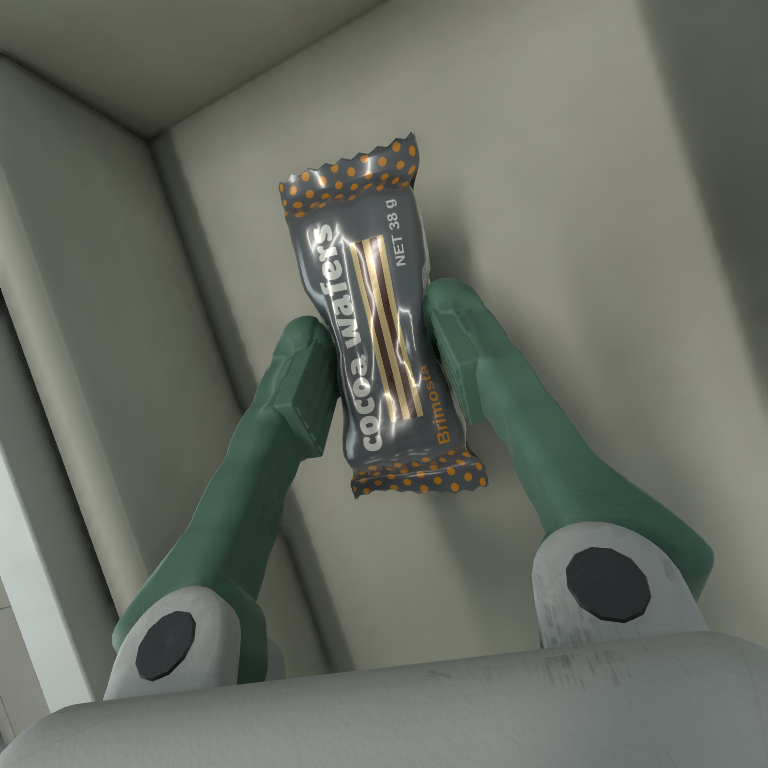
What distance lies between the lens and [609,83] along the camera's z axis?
0.156 meters

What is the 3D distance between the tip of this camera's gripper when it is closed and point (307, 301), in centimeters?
7.2

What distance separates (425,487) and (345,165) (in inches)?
4.28

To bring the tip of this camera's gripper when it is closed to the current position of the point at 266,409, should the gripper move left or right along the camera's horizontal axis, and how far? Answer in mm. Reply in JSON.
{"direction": "left", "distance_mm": 30}

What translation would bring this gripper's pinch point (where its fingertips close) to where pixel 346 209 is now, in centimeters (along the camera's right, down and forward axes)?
(-1.0, -3.6, -1.6)

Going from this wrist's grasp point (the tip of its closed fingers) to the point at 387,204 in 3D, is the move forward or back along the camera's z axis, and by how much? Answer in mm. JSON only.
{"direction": "back", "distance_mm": 18}

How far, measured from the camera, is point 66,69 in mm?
154

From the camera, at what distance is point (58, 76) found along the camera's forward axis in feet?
0.512

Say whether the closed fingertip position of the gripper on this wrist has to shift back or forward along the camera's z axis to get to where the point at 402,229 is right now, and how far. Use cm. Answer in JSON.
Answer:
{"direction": "back", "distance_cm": 1.8}

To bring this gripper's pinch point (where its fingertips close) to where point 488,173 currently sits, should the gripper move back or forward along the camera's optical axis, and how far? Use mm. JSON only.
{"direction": "forward", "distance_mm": 34}

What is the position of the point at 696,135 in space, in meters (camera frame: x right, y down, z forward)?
(0.117, -0.093, 0.151)

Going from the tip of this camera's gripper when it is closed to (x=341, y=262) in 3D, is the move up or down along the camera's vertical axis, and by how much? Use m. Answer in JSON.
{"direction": "up", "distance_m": 0.021}

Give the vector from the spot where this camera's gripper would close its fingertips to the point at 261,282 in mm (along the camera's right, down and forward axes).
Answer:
(-59, -34, 62)

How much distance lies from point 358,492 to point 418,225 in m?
0.091

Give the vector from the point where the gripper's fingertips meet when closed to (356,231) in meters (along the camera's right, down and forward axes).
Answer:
(-0.007, -0.030, -0.016)

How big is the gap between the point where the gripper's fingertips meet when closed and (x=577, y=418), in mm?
95

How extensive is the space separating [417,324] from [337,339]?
0.082 feet

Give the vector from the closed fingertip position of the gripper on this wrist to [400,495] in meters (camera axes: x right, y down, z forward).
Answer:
(0.008, 0.068, 0.057)

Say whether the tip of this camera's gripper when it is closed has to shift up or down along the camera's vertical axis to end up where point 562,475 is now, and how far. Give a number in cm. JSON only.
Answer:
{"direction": "down", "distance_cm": 3.1}

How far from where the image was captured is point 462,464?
0.134 m
